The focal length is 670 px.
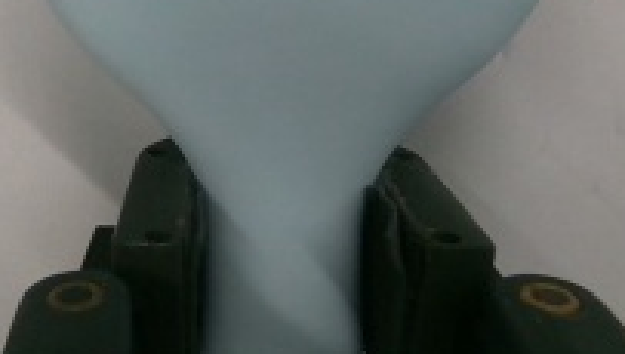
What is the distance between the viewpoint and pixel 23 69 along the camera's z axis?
0.357ft

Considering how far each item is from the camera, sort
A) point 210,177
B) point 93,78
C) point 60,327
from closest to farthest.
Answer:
1. point 60,327
2. point 210,177
3. point 93,78

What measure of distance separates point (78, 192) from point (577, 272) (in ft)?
0.277

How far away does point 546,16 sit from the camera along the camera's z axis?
120mm

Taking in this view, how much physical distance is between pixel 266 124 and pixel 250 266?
1.8cm

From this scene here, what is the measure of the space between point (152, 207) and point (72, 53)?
0.149 feet

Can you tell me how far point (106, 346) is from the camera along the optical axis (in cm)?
6.1

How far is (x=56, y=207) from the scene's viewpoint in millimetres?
108

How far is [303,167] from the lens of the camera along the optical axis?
0.284 ft

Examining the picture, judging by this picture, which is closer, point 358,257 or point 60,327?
point 60,327

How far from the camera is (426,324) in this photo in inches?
3.04

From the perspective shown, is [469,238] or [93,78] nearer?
[469,238]

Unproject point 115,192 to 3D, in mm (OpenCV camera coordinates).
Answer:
(-33, 3, 110)

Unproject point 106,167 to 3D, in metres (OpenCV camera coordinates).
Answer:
(-0.035, -0.002, 0.110)

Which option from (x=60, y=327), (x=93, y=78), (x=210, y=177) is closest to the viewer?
(x=60, y=327)

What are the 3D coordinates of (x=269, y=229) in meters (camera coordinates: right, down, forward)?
(-0.006, 0.007, 0.086)

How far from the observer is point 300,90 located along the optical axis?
8.4 centimetres

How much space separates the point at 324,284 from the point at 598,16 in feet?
0.232

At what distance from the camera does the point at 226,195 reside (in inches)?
3.38

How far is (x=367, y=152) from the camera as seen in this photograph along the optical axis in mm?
89

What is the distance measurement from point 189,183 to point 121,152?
0.097 ft

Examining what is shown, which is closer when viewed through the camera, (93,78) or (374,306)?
(374,306)

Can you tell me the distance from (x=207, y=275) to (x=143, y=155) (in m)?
0.032
